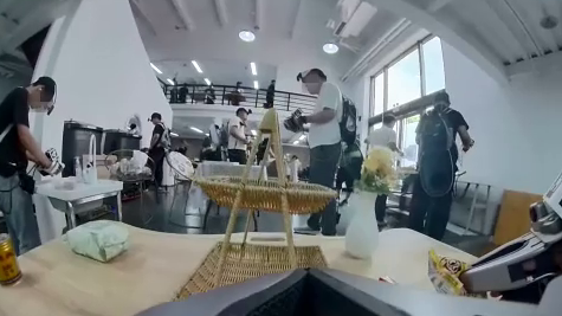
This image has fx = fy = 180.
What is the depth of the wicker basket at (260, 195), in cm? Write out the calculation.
True size ≈ 17.2 cm
Edges: (202, 187), (328, 201)
Size in the image = √((328 - 202)² + (201 - 187)²) = 127 px
Depth = focal length · true size / size in the image = 180 · 17.2 / 127 = 24.4 cm
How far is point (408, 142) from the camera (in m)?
4.279
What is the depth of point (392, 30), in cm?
346.8
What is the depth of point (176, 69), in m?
4.980
